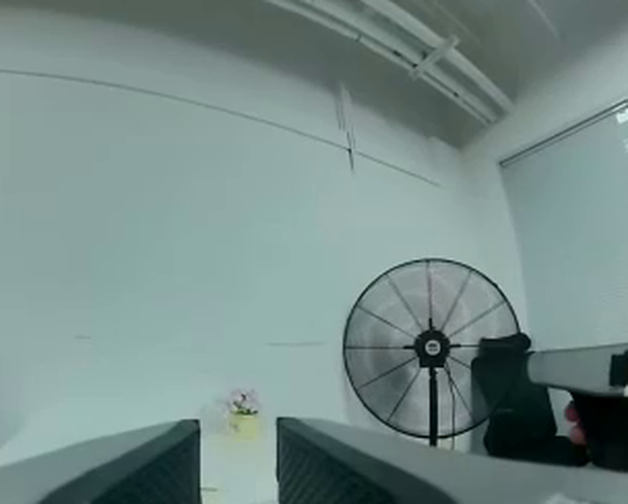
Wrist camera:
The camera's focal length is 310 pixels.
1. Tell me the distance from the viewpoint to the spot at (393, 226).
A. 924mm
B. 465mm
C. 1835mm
C
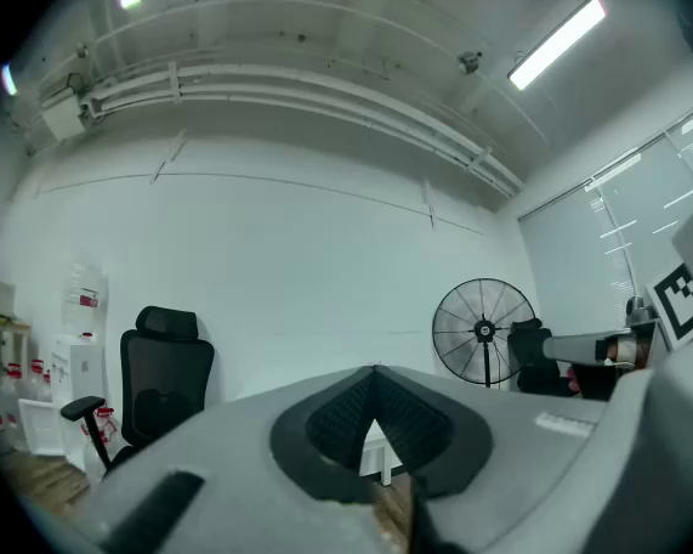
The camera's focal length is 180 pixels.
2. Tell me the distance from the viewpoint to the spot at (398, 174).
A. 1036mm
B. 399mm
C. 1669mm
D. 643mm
C
